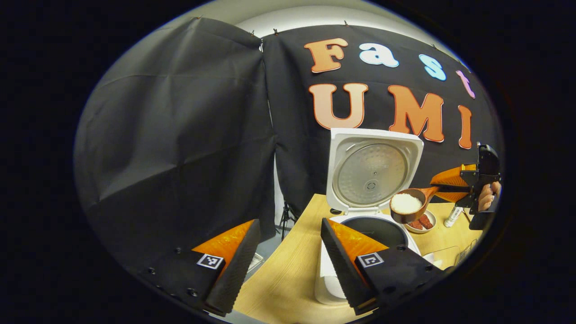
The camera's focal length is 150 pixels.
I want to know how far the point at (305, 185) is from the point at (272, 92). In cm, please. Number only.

81.4

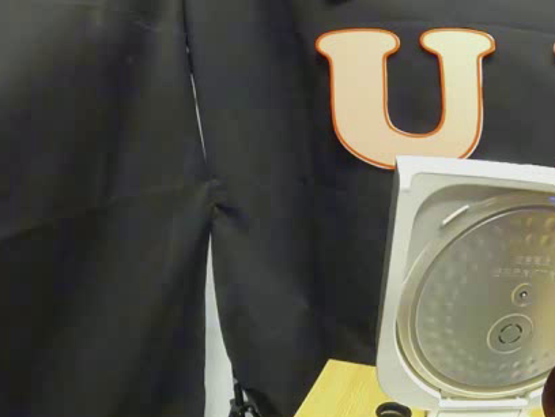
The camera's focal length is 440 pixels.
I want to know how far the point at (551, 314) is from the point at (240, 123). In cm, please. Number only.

78.2

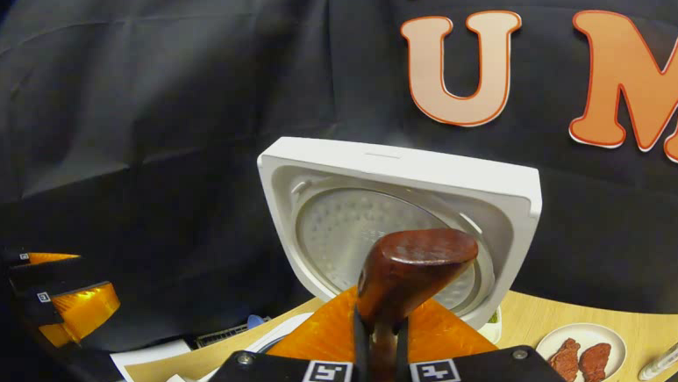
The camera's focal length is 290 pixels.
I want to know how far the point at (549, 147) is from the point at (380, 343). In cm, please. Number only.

54.4

